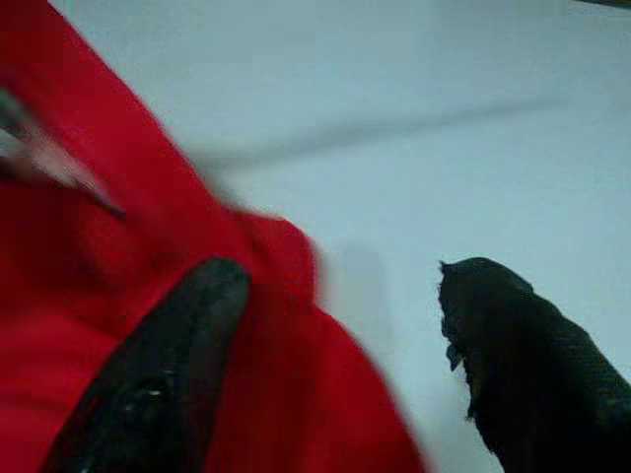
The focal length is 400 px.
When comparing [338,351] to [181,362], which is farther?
[338,351]

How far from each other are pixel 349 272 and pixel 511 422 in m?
0.10

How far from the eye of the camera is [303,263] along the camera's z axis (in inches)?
6.36

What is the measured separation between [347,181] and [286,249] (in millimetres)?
63

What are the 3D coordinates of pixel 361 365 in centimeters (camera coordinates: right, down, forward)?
(1.5, 4.3, 12.8)

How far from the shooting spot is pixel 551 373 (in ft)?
0.20

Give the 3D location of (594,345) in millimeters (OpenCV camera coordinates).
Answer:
(46, 19, 65)

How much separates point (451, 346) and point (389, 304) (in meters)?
0.03

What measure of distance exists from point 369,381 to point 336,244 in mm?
65

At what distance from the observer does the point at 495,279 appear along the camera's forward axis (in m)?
0.09

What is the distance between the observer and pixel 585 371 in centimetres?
6.0

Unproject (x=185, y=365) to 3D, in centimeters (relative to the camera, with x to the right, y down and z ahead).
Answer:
(-2.0, 2.1, 6.3)

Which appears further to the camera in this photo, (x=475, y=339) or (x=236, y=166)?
(x=236, y=166)

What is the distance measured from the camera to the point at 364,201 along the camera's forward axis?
7.78 inches

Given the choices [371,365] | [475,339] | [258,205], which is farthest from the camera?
[258,205]

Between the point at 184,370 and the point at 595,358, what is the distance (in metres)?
0.07

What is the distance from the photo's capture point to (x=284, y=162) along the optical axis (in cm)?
22.1

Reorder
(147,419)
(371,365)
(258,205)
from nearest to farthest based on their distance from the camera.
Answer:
(147,419)
(371,365)
(258,205)

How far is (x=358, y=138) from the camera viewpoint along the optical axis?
0.24 m

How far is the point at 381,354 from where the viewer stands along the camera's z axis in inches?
5.16

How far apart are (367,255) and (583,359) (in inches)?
4.33

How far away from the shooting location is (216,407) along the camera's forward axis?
0.251ft

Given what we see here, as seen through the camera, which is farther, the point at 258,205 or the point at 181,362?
the point at 258,205
